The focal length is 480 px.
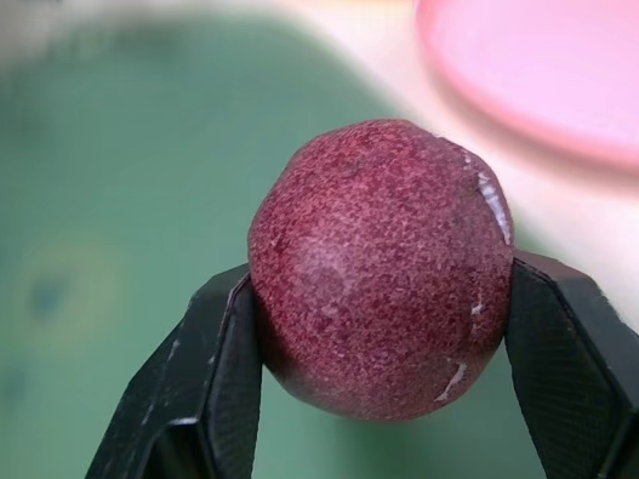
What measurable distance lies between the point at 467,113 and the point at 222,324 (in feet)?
0.617

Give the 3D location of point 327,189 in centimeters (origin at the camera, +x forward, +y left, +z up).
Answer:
(8.1, -0.1, 0.8)

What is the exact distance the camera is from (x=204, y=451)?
0.198ft

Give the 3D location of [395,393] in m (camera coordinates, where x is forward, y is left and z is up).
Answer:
(0.079, -0.013, -0.026)

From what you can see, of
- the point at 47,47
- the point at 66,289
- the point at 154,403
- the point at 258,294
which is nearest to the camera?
the point at 154,403

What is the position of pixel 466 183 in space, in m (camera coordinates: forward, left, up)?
(0.082, -0.025, 0.010)

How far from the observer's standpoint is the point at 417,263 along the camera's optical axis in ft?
0.248

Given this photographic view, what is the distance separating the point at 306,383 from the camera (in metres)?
0.082

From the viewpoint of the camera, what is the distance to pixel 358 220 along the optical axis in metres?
0.077

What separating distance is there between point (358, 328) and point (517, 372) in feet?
0.100

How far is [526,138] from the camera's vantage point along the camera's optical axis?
0.208 metres

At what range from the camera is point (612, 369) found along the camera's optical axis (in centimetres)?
6.0

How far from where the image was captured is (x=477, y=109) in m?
0.225

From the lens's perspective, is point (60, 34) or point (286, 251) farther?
point (60, 34)

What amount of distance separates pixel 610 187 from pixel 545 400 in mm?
151

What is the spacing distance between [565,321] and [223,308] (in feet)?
0.166

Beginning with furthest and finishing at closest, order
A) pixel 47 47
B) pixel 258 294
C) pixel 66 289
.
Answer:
pixel 47 47
pixel 66 289
pixel 258 294

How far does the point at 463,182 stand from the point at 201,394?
0.054 metres

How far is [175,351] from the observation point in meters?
0.068

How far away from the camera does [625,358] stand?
6.2 cm

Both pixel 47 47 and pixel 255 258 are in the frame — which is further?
pixel 47 47

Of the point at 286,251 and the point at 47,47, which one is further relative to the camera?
the point at 47,47

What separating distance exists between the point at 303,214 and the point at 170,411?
0.121ft
